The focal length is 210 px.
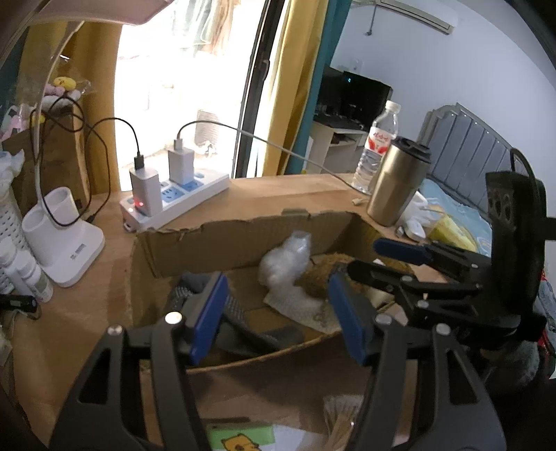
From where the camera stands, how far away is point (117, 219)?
25.7 cm

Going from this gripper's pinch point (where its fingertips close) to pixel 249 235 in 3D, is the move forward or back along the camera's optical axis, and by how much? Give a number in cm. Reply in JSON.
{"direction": "forward", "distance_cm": 8.7}

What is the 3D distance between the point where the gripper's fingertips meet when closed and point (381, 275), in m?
0.075

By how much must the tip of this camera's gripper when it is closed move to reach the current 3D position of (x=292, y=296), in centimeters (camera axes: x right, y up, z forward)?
(1.7, -4.2, 8.8)

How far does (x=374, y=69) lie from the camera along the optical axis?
4.720 ft

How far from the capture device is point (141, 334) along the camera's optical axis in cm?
6.7

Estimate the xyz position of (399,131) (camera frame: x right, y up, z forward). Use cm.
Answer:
(117.9, 89.1, 166.1)

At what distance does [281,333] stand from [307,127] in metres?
1.066

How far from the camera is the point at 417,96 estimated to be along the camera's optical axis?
139.5 centimetres

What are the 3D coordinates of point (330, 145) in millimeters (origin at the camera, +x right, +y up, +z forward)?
(322, 471, 1185)

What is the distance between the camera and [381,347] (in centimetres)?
6.2

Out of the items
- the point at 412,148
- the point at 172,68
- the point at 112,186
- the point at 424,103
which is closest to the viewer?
the point at 412,148

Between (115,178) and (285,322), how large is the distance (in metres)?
0.446

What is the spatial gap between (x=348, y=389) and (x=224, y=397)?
0.116 meters

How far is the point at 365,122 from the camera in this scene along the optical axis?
1.520 meters

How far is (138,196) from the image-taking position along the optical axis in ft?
0.761

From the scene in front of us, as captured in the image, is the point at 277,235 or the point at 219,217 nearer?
the point at 277,235

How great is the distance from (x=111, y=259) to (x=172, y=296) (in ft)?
0.376

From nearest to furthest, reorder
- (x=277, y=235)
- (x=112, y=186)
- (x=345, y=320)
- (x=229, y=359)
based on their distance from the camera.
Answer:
(x=345, y=320), (x=229, y=359), (x=277, y=235), (x=112, y=186)

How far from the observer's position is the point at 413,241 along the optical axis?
362mm

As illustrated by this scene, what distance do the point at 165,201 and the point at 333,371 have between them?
0.296m

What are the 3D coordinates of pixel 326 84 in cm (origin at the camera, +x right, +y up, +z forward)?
(37.6, 105.9, 132.5)

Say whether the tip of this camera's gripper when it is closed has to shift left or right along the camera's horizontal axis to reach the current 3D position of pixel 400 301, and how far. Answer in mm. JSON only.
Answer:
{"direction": "right", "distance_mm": 79}

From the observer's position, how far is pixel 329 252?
290 millimetres

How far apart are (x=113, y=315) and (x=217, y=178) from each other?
0.874 ft

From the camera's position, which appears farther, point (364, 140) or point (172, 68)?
point (364, 140)

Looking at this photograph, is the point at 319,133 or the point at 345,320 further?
the point at 319,133
